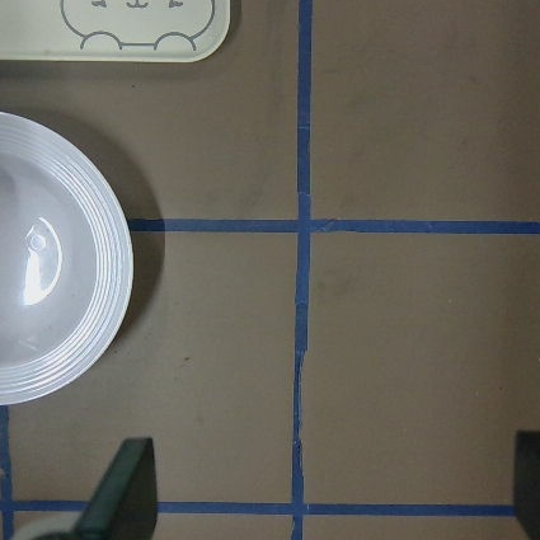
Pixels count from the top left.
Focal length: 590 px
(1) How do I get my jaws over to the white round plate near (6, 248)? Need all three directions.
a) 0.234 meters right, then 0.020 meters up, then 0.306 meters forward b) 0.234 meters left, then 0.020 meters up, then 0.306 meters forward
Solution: b)
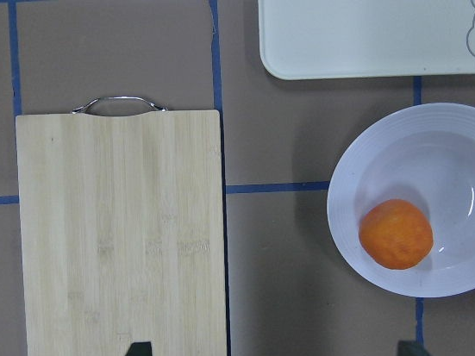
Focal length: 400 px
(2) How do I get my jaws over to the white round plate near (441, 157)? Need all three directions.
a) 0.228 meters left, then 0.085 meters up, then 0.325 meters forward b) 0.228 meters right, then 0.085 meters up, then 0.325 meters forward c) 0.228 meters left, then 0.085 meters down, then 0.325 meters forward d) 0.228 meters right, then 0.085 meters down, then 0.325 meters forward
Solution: b)
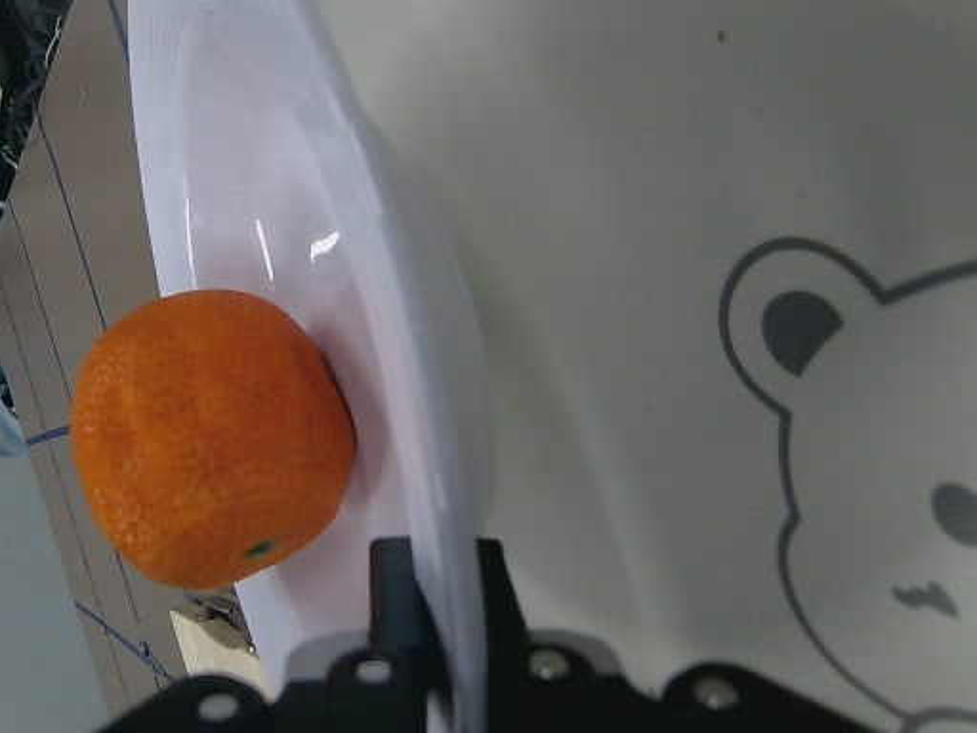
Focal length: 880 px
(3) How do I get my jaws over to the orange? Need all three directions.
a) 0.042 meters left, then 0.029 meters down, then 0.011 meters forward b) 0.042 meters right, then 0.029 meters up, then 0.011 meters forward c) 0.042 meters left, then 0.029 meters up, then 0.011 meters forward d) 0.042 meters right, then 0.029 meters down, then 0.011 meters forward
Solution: c)
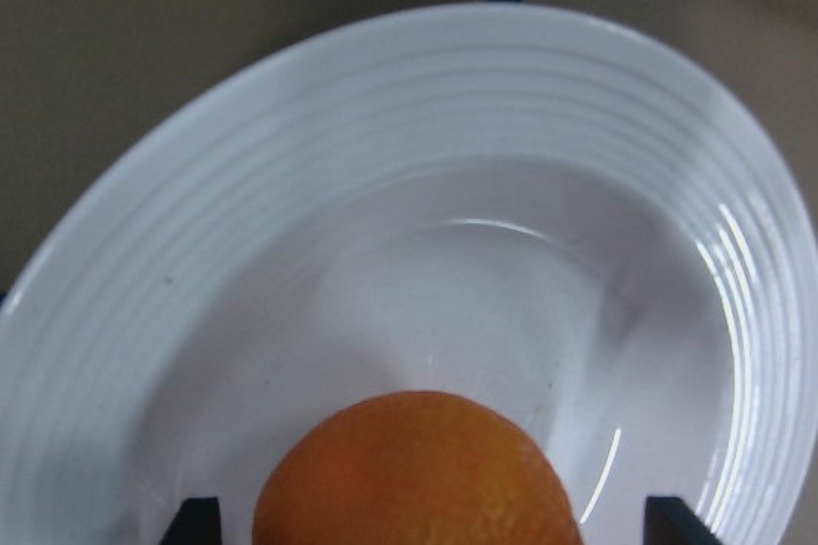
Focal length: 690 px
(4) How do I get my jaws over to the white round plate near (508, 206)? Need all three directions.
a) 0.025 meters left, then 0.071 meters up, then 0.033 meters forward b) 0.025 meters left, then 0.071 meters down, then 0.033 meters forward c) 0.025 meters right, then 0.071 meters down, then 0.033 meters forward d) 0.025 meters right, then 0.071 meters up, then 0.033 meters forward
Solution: d)
